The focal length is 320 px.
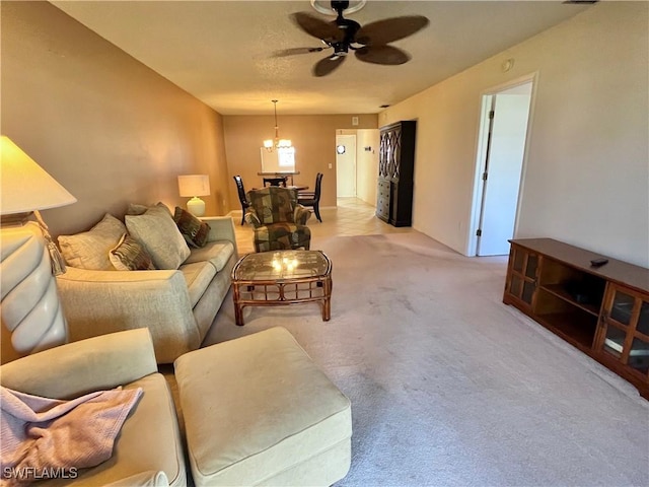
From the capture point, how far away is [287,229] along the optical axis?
3.95 meters

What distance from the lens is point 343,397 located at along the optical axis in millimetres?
1225

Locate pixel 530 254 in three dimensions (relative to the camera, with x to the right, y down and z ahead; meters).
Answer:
(1.68, 0.09, 2.57)

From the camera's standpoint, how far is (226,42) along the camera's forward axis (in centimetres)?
284

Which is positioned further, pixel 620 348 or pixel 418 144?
pixel 418 144

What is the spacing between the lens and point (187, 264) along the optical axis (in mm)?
2742

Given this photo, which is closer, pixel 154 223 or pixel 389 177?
pixel 154 223

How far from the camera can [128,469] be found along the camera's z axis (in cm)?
92

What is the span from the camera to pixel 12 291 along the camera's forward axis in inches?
54.1

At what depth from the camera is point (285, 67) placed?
3.63m

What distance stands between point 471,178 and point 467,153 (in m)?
0.33

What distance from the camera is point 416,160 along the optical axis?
5.71 meters

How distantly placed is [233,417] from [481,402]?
1368 mm

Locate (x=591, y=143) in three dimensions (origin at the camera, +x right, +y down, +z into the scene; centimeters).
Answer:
(203, -76, 239)

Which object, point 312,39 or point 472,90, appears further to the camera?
point 472,90

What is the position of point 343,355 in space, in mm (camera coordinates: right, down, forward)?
(130, 778, 2188)

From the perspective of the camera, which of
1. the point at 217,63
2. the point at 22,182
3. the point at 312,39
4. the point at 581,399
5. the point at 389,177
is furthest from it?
the point at 389,177

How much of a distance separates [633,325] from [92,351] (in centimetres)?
273

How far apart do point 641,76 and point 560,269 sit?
138cm

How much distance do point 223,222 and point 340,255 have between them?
165 centimetres

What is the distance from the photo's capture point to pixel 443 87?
4.57m

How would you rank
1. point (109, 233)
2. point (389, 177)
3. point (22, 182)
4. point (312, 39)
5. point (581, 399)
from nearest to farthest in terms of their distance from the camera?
point (22, 182), point (581, 399), point (109, 233), point (312, 39), point (389, 177)

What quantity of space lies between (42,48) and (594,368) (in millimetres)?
4144
